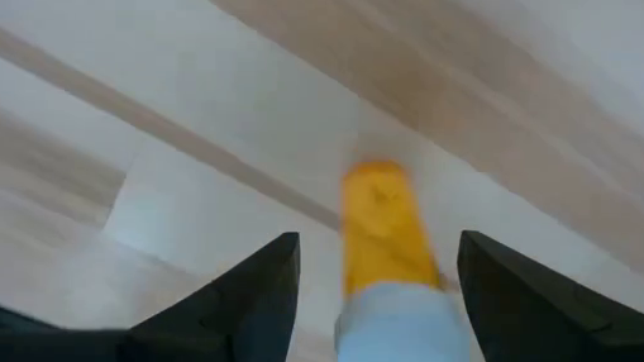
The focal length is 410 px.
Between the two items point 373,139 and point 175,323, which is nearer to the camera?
point 175,323

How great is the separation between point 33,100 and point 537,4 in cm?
16.0

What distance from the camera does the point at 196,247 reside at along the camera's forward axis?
6.64 inches

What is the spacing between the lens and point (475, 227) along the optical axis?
0.157 metres

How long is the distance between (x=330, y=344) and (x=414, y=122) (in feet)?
0.380

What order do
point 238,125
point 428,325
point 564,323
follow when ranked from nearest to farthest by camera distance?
1. point 564,323
2. point 428,325
3. point 238,125

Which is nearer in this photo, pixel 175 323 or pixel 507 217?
pixel 175 323

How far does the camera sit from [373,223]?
11.1cm

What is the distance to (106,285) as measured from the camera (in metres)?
0.182

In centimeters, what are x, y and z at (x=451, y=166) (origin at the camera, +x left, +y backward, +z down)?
(-4.5, -14.5, -0.5)

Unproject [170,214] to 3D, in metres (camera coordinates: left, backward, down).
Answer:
(0.057, -0.161, 0.013)

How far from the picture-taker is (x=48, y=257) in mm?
175

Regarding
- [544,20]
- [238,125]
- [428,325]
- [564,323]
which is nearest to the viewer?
[564,323]

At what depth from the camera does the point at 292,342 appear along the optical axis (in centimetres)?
19.6

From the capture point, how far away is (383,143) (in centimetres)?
14.1

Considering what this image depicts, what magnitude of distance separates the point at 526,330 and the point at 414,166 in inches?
3.12

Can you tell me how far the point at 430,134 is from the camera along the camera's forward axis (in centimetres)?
13.9

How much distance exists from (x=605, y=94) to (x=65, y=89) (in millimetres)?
174

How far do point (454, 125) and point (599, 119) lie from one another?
0.158 feet

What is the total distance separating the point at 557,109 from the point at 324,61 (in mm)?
77

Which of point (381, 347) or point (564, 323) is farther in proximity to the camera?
point (381, 347)

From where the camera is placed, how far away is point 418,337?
85mm

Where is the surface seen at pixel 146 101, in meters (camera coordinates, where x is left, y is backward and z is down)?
(0.057, -0.138, -0.026)
